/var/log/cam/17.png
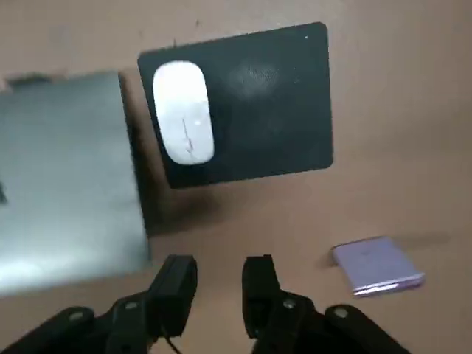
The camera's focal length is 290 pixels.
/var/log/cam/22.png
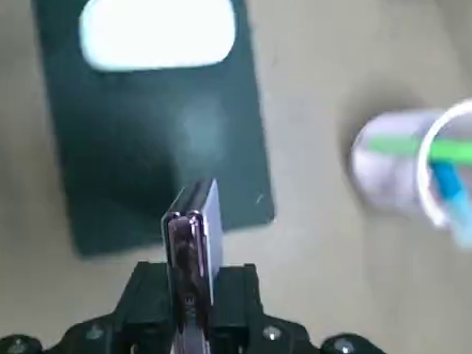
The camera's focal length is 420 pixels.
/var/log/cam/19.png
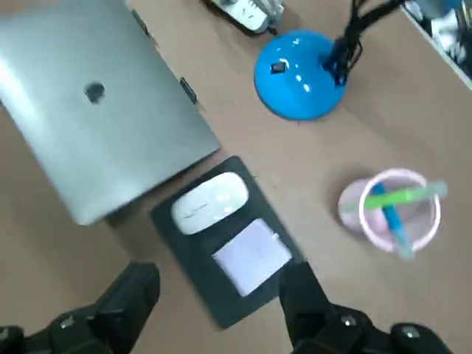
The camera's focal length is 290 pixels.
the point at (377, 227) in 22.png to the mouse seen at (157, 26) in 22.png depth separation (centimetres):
8
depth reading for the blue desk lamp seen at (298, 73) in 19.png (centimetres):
42
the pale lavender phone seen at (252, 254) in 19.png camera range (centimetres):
40
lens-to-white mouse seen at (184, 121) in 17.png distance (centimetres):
31
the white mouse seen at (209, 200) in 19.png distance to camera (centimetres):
39
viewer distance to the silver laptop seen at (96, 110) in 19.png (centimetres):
37
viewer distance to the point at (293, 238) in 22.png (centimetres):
35
